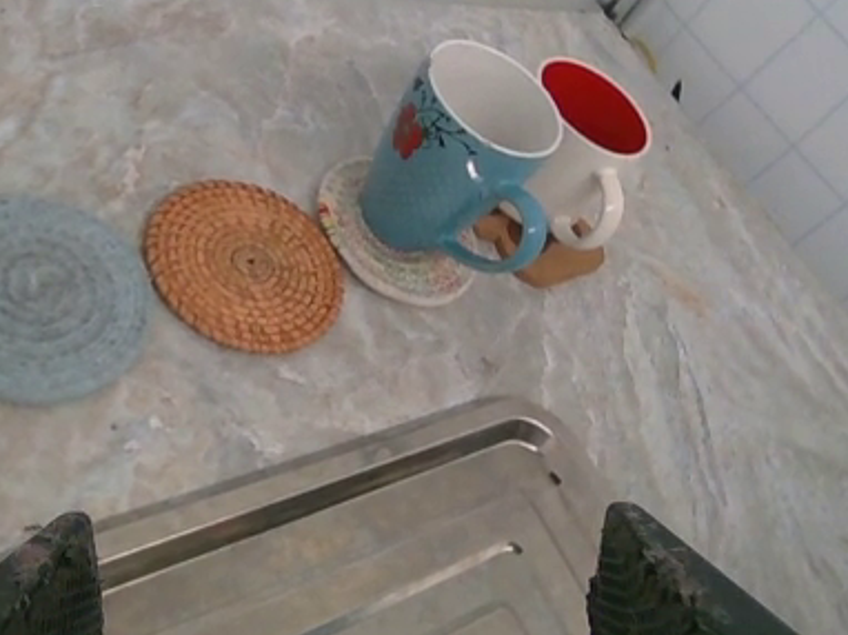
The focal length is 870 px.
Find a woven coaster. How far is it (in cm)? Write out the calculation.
Location: (243, 263)
Edges: (147, 219), (338, 314)
Apparent size = √((338 − 147)² + (314 − 219)²) = 213 px
Actual size ≈ 10.9 cm
Depth = focal length × actual size ÷ apparent size = 870 × 10.9 ÷ 213 = 44.5 cm
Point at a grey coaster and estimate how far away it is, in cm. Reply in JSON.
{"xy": [29, 296], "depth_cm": 38.4}
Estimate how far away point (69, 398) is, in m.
0.364
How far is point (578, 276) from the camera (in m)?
0.570
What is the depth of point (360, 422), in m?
0.427
